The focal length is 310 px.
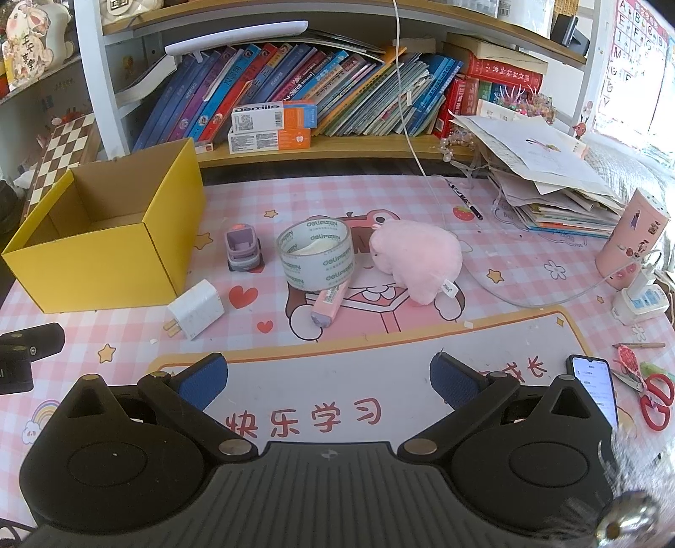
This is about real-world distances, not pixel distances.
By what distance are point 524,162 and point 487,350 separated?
10.30 inches

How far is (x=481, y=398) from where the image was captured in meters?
0.07

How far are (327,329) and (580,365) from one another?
30.5 centimetres

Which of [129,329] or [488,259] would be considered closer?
[129,329]

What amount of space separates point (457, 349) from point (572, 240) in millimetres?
372

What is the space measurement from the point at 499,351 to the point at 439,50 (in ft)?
2.15

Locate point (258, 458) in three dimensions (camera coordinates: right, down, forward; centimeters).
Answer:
(-1.4, 3.5, 5.5)

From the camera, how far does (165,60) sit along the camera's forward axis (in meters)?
0.37

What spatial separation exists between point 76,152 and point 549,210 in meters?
0.84

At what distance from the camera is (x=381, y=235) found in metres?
0.34

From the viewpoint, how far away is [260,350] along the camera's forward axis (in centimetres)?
30.3

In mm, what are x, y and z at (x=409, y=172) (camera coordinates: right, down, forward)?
(168, -223, 603)

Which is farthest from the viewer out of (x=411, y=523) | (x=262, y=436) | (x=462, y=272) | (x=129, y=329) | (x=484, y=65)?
(x=484, y=65)

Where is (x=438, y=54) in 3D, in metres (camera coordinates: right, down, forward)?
(0.238, -0.487, 0.515)

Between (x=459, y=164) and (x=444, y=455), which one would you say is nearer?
(x=444, y=455)

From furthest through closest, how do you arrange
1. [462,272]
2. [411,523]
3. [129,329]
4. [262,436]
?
1. [462,272]
2. [129,329]
3. [262,436]
4. [411,523]

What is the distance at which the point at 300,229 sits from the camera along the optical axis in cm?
37.2

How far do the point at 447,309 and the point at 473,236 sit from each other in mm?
160

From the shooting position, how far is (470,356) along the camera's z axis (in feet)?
0.98

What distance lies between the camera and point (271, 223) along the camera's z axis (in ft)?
1.45

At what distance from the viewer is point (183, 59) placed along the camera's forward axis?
0.42 m

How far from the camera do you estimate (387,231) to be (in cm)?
34.2

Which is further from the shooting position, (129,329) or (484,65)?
(484,65)
